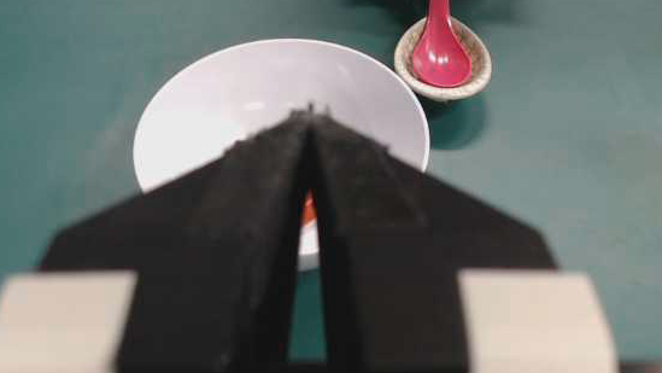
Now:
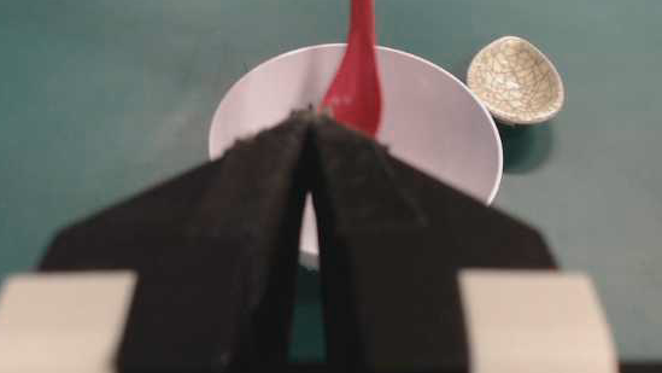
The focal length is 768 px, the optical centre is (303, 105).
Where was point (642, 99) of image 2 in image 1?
[569, 61]
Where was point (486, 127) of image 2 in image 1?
[411, 107]
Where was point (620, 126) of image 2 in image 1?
[550, 90]
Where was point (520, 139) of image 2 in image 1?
[453, 116]
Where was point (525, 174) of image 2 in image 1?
[459, 149]
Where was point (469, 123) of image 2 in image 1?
[394, 105]
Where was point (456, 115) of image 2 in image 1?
[381, 98]
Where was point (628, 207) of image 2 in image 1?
[563, 169]
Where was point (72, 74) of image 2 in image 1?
out of view
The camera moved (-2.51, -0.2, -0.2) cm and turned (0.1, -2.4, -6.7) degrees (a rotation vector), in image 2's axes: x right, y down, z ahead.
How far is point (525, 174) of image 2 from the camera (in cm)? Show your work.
Same point in image 1: (459, 149)
Lens distortion: small
With the camera's turn undone = (459, 149) rotated by (-0.1, 2.4, 6.7) degrees = (486, 171)
Disparity in x = 486 − 525 = -39 px
Pixels from centre = 486 − 303 = 183 px
Depth = (focal length × move right − pixels from centre × move ahead) / disparity = (768 × (-2.51) − 183 × (-0.2)) / (-39) = (-1927.68 − (-36.6)) / (-39) = -1891.08 / (-39) = 48.5 cm
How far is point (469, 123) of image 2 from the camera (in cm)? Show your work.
Same point in image 1: (394, 105)
Lens distortion: small
With the camera's turn undone = (394, 105) rotated by (-0.1, 2.4, 6.7) degrees = (426, 119)
Disparity in x = 426 − 469 = -43 px
Pixels from centre = 426 − 303 = 123 px
Depth = (focal length × move right − pixels from centre × move ahead) / disparity = (768 × (-2.51) − 123 × (-0.2)) / (-43) = (-1927.68 − (-24.6)) / (-43) = -1903.08 / (-43) = 44.3 cm
